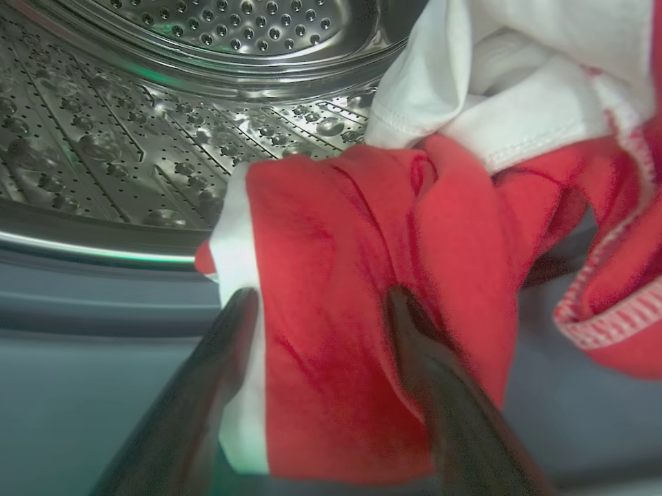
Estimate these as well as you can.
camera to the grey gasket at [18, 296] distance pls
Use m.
0.11
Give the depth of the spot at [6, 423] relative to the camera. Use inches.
4
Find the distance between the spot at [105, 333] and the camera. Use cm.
12
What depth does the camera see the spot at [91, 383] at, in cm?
11
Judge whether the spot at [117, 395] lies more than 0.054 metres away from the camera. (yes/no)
yes
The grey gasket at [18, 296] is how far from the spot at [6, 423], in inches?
2
